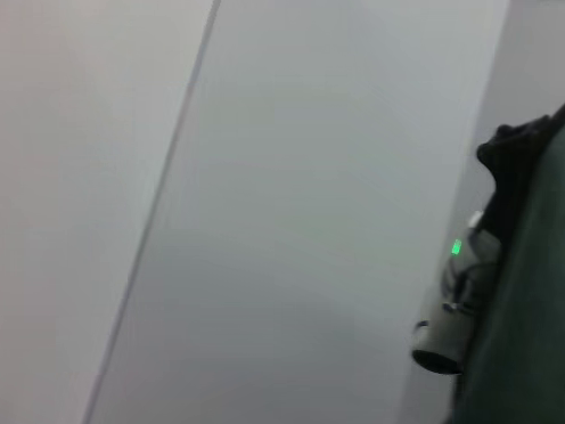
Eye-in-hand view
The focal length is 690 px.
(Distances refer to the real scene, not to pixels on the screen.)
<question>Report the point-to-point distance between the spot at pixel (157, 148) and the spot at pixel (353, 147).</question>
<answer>10.1 inches</answer>
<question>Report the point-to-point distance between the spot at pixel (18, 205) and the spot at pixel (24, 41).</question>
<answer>6.2 inches</answer>
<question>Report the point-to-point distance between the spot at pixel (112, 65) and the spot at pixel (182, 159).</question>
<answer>7.3 inches</answer>
